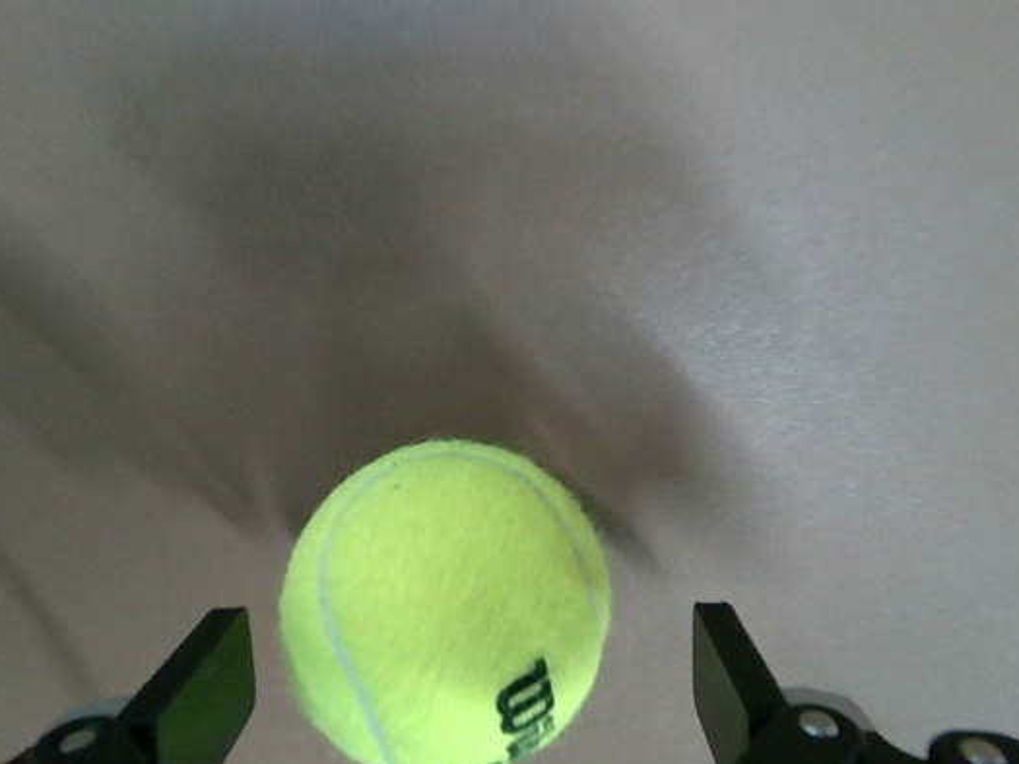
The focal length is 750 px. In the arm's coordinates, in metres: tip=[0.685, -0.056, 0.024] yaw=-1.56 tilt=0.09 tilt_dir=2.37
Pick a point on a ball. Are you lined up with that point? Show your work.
Ball: pixel (445, 611)
Where the gripper would land: (473, 633)
Gap right in the picture ≈ 0.000 m
Gap up in the picture ≈ 0.026 m
Picture right, in the arm's axes = (cos(yaw), sin(yaw)) = (cos(-1.56), sin(-1.56)) = (0.011, -1.000)
Picture up, in the arm's axes = (-sin(yaw), cos(yaw)) = (1.000, 0.011)
Move = gap right × picture right + gap up × picture up = 0.000 × (0.011, -1.000) + 0.026 × (1.000, 0.011) = (0.026, 0.000) m
Goal = tip + move = (0.685, -0.056) + (0.026, 0.000) = (0.711, -0.056) m
Distance to move = √(0.026² + 0.000²) = 0.026 m
Lined up (within 0.02 m)? 0.026 ≥ 0.02, so no
